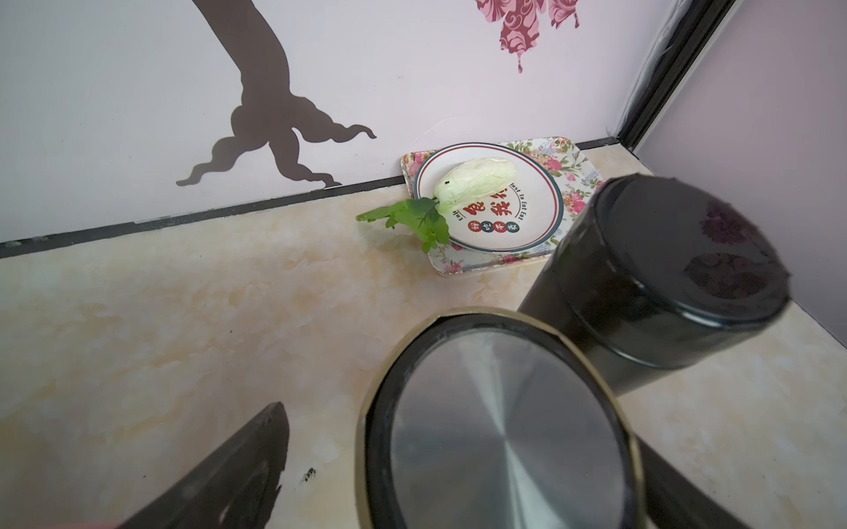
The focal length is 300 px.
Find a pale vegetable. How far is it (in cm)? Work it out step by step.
Pixel: (481, 177)
Edges: (466, 162), (481, 199)
Apparent span = √((481 - 466)² + (199 - 162)²) = 40 px
Actual span ≈ 4.8 cm
Depth = focal length · actual span / apparent span = 300 · 4.8 / 40 = 36.0 cm
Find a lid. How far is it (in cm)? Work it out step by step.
Pixel: (498, 437)
Edges: (373, 421), (618, 421)
Apparent span = 618 - 373 = 245 px
Actual span ≈ 5.8 cm
Depth = focal length · actual span / apparent span = 300 · 5.8 / 245 = 7.1 cm
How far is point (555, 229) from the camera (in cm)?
38.4
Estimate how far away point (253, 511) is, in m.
0.077
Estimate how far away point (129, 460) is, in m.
0.228
